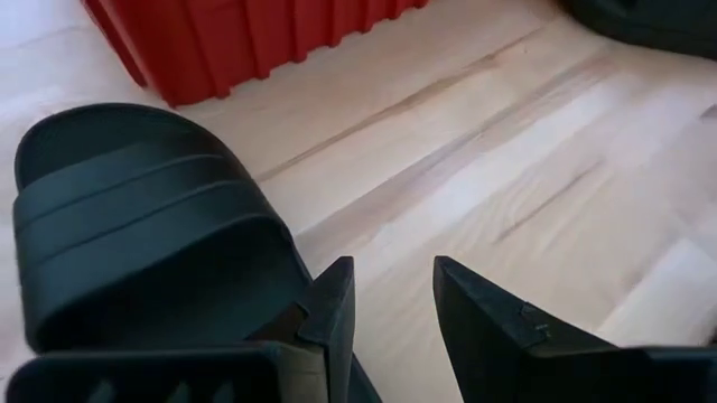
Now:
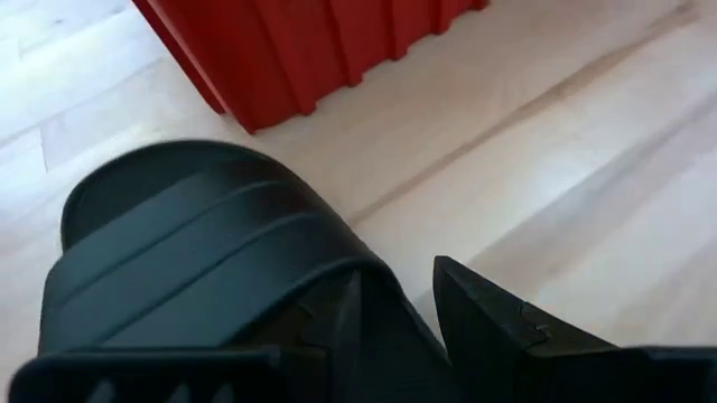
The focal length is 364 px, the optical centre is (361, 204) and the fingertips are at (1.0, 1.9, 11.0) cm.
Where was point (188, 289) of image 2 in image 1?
[129, 227]
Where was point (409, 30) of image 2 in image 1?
[308, 40]
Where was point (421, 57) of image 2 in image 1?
[317, 64]
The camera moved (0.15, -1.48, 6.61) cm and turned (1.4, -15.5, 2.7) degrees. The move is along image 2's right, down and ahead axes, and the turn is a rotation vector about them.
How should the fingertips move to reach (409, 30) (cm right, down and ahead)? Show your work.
Match in image 1: (308, 40)
Lens distortion: small
With the camera's turn undone = (308, 40) rotated by (-1.4, 15.5, -2.7) degrees = (400, 52)
Shift in y = 52 - 30 = 22 px
Pixels from centre = 52 - 204 = -152 px
Depth = (focal length × move down - pixels from centre × move ahead) / shift = (364 × (-1.48) - (-152) × 6.61) / 22 = (-538.72 - (-1004.72)) / 22 = 466 / 22 = 21.2 cm
Right of the camera = (x - centre x) × depth / focal length = (409 - 361) × 21.2 / 364 = 2.8 cm
Down from the camera = (y - centre y) × depth / focal length = (30 - 204) × 21.2 / 364 = -10.1 cm
Offset = (right, down, depth) - fingertips = (2.8, -10.1, 21.2) - (1.0, 1.9, 11.0) = (1.8, -12.0, 10.2) cm
Between the fingers? no
